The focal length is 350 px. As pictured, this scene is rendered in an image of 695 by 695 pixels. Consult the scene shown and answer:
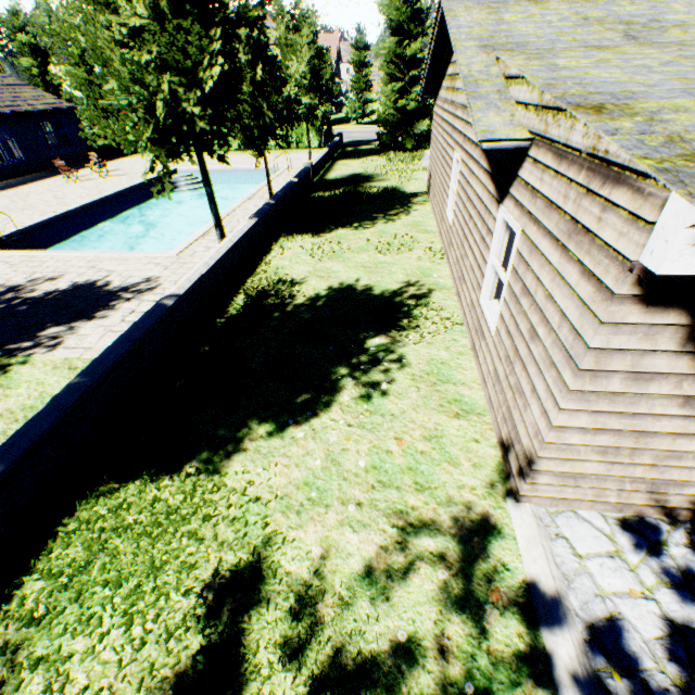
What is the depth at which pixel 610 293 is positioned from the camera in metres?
2.47

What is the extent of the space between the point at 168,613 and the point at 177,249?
1031 cm

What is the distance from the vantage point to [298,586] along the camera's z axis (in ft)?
11.6

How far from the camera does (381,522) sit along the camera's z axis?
4.00m

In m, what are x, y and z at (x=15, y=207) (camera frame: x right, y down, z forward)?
(-15.66, -6.59, 16.41)

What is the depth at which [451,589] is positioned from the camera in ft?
11.3

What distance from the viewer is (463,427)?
506cm

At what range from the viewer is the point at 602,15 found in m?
6.29

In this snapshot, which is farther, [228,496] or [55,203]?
[55,203]

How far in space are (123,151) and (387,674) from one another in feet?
125

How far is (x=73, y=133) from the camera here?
86.8 ft

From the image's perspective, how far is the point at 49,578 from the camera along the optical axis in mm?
3623

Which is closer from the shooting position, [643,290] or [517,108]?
[643,290]

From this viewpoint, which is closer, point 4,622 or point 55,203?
point 4,622

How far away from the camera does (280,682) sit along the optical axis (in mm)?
2928

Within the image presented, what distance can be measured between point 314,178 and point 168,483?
17923 mm

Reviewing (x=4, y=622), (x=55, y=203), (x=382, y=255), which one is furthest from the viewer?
(x=55, y=203)

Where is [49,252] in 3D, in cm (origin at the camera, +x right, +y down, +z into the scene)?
(-973, -310, 1134)

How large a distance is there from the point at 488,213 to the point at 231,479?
557 cm

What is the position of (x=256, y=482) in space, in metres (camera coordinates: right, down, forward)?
(-1.17, 1.74, 4.47)

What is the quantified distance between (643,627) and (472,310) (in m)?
4.63

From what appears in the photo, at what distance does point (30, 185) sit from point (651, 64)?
93.8ft

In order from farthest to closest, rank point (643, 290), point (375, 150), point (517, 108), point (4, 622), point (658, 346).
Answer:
1. point (375, 150)
2. point (517, 108)
3. point (4, 622)
4. point (658, 346)
5. point (643, 290)
